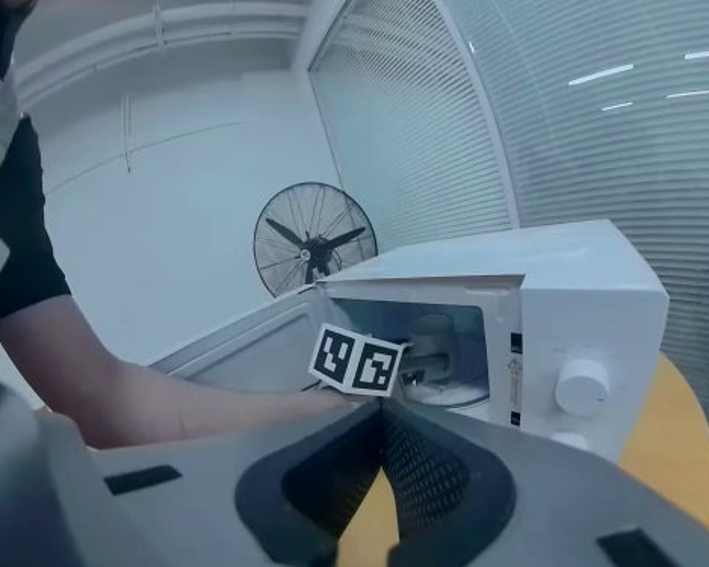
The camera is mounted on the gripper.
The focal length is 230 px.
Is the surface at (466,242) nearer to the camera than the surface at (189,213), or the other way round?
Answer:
the surface at (466,242)
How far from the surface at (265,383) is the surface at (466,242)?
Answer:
approx. 40.9 centimetres
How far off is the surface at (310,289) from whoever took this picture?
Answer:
approx. 39.7 centimetres
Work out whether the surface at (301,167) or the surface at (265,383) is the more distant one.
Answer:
the surface at (301,167)
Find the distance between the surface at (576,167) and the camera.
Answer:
approx. 40.6 centimetres
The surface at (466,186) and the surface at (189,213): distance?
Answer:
approx. 155.4 centimetres
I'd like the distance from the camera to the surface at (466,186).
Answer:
approx. 74.4 centimetres
